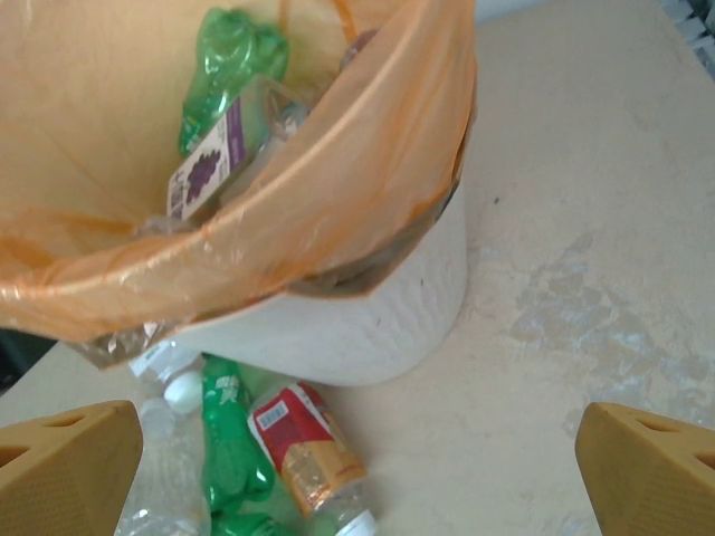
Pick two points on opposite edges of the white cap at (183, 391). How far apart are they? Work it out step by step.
Real size ≈ 4.1 cm
Opposite edges: (183, 373), (183, 414)
Size in the image = 414 - 373 = 41 px
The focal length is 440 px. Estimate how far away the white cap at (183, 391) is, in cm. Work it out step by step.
Depth = focal length × real size / size in the image = 440 × 4.1 / 41 = 44.0 cm
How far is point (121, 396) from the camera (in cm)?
47.6
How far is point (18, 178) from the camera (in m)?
0.25
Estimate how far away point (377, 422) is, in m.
0.38
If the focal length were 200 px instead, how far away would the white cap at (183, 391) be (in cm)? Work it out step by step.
Depth = focal length × real size / size in the image = 200 × 4.1 / 41 = 20.0 cm
